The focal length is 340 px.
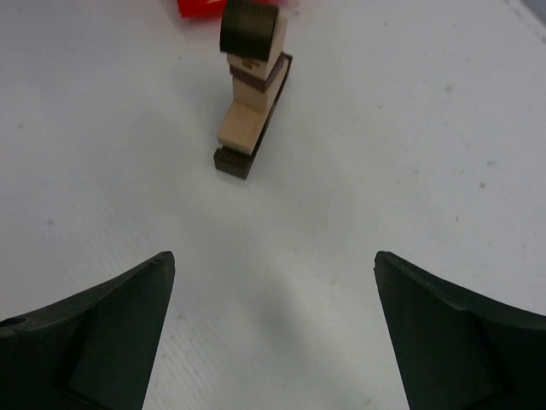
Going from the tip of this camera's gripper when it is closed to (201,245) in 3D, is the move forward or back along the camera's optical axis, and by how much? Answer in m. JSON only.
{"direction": "forward", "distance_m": 0.133}

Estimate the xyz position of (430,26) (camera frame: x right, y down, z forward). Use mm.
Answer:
(159, -193, 350)

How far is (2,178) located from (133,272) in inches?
9.51

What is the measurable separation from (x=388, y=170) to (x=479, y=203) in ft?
0.30

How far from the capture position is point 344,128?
1.038ft

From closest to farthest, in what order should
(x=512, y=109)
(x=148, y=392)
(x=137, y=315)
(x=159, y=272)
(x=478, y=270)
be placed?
(x=137, y=315), (x=159, y=272), (x=148, y=392), (x=478, y=270), (x=512, y=109)

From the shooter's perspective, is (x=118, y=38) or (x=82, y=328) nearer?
(x=82, y=328)

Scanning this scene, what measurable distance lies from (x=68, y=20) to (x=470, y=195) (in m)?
0.41

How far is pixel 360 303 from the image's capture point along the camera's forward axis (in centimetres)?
28.9

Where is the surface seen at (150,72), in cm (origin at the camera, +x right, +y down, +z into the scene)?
(-11.8, -12.6, 30.4)

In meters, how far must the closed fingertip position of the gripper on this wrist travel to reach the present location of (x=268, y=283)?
0.14

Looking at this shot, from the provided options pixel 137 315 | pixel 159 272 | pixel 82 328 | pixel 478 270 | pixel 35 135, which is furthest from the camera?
pixel 478 270

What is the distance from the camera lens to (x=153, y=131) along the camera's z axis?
29.3 cm

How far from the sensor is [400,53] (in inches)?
13.33

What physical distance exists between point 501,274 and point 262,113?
26.1 cm

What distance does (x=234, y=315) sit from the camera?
10.83 inches

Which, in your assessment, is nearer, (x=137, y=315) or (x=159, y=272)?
(x=137, y=315)

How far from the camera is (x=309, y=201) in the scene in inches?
11.89

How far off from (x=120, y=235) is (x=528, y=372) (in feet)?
0.91

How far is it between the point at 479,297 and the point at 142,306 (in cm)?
10.3

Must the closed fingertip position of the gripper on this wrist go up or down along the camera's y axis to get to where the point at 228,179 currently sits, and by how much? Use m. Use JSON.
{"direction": "up", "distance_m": 0.045}

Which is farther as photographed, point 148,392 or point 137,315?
point 148,392

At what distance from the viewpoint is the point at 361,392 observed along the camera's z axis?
0.27m

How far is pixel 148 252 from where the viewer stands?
0.28m

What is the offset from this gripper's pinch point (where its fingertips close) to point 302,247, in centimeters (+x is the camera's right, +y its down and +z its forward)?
(2.1, 1.4, 14.4)

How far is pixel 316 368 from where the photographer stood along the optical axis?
27.4 centimetres

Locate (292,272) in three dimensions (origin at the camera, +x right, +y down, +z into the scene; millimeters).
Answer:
(10, 53, 288)
